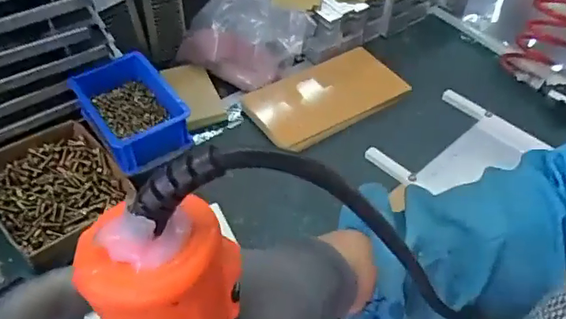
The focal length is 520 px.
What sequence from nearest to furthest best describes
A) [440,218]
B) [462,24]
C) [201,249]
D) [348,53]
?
[201,249], [440,218], [348,53], [462,24]

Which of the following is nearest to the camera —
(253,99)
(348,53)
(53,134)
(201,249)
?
(201,249)

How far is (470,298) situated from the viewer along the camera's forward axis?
300 millimetres

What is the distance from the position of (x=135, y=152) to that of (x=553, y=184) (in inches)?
17.00

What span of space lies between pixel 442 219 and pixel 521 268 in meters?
0.052

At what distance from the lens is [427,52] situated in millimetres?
843

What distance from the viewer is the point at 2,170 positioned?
2.068ft

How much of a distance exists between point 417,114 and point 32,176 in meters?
0.523

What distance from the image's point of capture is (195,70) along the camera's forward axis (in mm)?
779

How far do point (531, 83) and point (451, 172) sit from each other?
0.269 meters

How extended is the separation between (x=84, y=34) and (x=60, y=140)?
0.506 feet

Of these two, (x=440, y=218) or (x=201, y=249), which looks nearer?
(x=201, y=249)

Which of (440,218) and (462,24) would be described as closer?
(440,218)

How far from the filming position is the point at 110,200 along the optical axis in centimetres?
61.2

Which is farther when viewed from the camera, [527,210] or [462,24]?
[462,24]

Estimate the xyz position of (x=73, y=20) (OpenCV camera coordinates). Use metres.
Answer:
(-0.246, -0.163, 0.605)

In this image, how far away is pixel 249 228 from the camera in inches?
24.06

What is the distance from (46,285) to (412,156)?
1.829 feet

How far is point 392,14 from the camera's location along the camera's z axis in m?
0.862

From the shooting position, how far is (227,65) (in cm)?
77.3

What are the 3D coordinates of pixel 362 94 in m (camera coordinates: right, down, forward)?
(0.116, -0.095, 0.758)

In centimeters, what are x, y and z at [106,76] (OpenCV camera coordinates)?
(-23.0, -10.8, 66.9)

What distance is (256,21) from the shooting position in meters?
0.747
